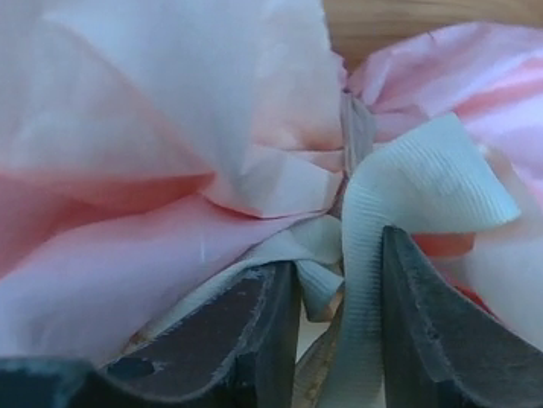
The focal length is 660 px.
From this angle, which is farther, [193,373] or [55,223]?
[55,223]

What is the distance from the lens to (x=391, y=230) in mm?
137

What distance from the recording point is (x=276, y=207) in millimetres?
136

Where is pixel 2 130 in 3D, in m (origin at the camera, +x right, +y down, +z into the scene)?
(-0.064, -0.018, 0.166)

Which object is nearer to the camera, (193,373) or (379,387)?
(193,373)

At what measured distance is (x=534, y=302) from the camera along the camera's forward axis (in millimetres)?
126

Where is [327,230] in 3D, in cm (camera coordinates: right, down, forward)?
(1.2, 0.5, 13.6)

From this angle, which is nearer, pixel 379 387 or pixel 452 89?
pixel 379 387

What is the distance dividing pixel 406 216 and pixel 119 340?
2.43 inches

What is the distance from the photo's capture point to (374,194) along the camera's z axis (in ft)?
0.442

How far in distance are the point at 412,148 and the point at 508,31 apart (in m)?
0.072

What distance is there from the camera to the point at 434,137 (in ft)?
0.430

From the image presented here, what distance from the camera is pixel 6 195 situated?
17.1 cm

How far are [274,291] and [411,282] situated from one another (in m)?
0.022

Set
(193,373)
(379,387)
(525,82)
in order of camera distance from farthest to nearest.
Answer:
1. (525,82)
2. (379,387)
3. (193,373)

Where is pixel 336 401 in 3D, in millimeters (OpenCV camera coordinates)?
(14, 40, 135)

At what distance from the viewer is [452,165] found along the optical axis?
129 mm

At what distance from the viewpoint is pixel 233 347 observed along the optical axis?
84 millimetres

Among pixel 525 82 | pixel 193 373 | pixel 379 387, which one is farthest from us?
pixel 525 82

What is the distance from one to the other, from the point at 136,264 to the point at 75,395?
100 mm

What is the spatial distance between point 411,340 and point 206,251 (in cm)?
5.4

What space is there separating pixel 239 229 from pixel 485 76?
8.5 cm

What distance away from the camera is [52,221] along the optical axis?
174 millimetres
